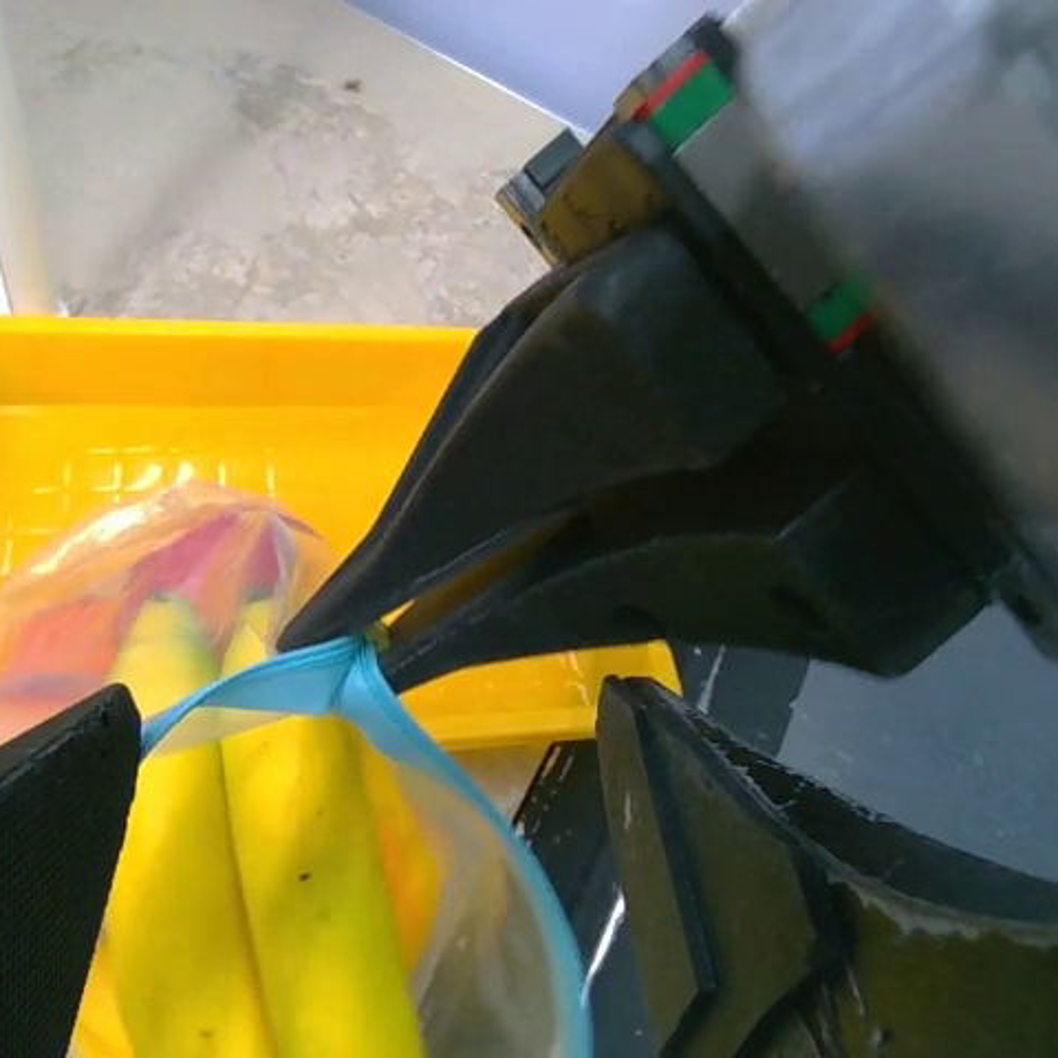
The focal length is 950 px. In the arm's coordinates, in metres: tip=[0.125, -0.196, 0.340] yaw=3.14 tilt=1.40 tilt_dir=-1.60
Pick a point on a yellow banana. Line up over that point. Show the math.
Yellow banana: at (318, 902)
Where the gripper would land: (327, 828)
Error right in the picture ≈ -0.001 m
Error up in the picture ≈ -0.015 m
Picture right, in the arm's axes = (cos(yaw), sin(yaw)) = (cos(3.14), sin(3.14)) = (-1.000, 0.002)
Picture up, in the arm's axes = (-sin(yaw), cos(yaw)) = (-0.002, -1.000)
Move = error right × picture right + error up × picture up = -0.001 × (-1.000, 0.002) + (-0.015) × (-0.002, -1.000) = (0.001, 0.015) m
Target = tip + move = (0.125, -0.196) + (0.001, 0.015) = (0.126, -0.181) m
Distance to move = √(0.001² + 0.015²) = 0.015 m
Lined up before the move (within 0.02 m)? 0.015 < 0.02, so yes
